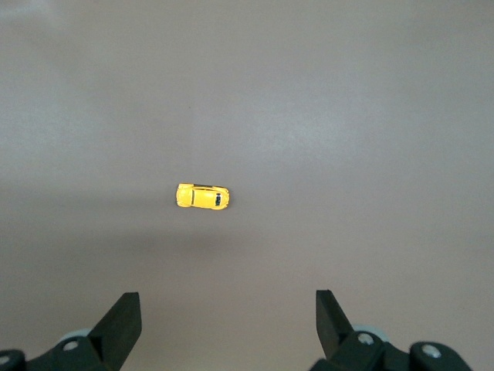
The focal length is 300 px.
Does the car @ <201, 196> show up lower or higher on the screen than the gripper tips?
In the picture, the car @ <201, 196> appears higher than the gripper tips.

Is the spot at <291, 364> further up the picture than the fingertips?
No.

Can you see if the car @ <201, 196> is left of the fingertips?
Yes

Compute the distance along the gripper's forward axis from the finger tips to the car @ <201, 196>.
I'd say 42.3 cm.

